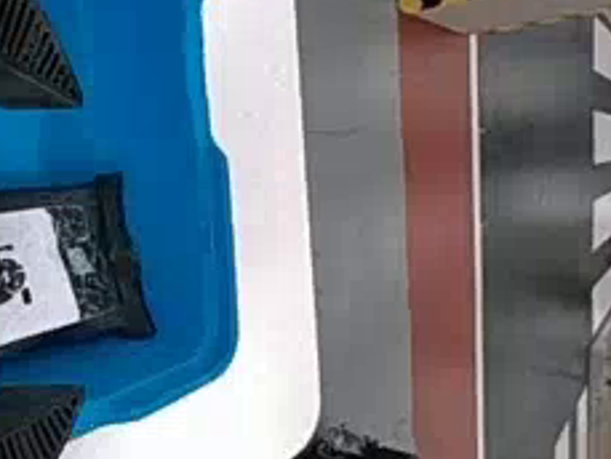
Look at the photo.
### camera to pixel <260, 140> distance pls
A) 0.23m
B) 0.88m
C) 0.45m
C

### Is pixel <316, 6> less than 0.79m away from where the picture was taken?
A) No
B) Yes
A

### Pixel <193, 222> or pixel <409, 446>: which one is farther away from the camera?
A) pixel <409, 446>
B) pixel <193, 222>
A

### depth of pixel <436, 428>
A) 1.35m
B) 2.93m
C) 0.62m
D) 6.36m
B

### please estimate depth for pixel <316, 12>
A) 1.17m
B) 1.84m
B

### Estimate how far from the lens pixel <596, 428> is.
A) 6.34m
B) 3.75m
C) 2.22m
A

